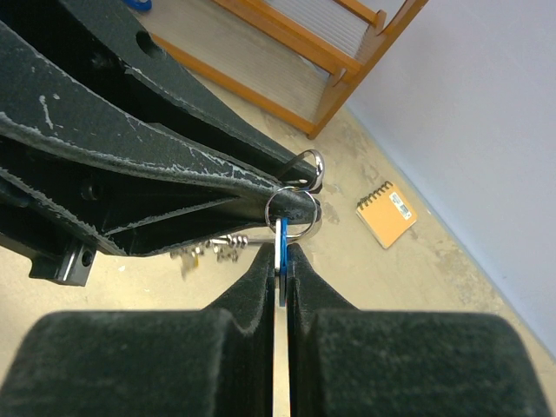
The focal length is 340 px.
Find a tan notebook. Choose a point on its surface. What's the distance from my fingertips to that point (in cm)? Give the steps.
Where the fingertips would meet: at (281, 249), depth ≈ 15.0 cm
Tan notebook: at (387, 212), depth ≈ 56.8 cm
Ahead = object depth − fingertip depth = 56.8 − 15.0 = 41.8 cm
Right of the fingertips ≈ 17.3 cm
Down from the fingertips ≈ -1.7 cm
Distance = √(ahead² + right² + down²) = √(41.8² + 17.3² + (-1.7)²) = 45.3 cm
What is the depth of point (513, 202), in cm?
55.1
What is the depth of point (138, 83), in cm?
9.7
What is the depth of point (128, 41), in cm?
9.6
